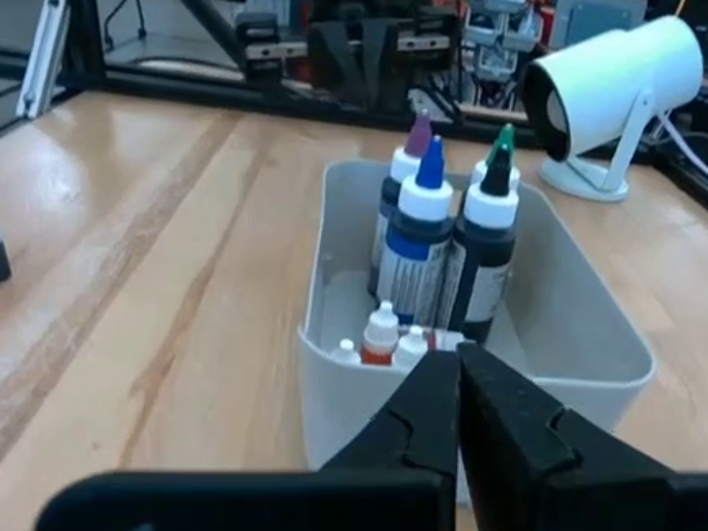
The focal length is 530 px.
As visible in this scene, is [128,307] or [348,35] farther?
[348,35]

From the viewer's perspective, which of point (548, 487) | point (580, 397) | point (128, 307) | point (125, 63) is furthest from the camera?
point (125, 63)

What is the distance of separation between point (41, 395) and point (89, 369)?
0.076 feet

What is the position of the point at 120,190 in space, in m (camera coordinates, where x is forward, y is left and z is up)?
(0.447, 0.186, 0.060)

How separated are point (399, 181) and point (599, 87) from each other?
298 mm

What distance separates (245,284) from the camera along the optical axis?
0.356 metres

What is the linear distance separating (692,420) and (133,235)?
381mm

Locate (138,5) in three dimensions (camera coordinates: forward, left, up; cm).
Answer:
(358.4, 137.9, 167.8)

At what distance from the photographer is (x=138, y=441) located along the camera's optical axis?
244 millimetres

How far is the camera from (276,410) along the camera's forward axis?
0.267 meters

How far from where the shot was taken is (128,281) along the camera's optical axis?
1.131 ft

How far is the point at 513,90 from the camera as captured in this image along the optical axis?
6.917 feet

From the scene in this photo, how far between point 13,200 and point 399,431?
436 mm

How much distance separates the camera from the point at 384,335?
0.857 ft

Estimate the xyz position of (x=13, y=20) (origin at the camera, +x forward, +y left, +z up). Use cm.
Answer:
(335.7, 200.2, 145.2)

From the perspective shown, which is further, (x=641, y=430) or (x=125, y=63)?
(x=125, y=63)

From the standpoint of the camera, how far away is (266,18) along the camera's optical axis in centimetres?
43.7

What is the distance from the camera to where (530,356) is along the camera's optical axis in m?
0.310

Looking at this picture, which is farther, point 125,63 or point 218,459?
point 125,63

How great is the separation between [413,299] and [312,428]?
10.3 centimetres

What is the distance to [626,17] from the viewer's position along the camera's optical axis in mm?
1963

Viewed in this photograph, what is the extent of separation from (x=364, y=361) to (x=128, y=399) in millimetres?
114

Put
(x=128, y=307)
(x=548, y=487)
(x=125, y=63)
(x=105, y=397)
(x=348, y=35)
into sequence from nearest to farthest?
(x=548, y=487)
(x=105, y=397)
(x=128, y=307)
(x=348, y=35)
(x=125, y=63)
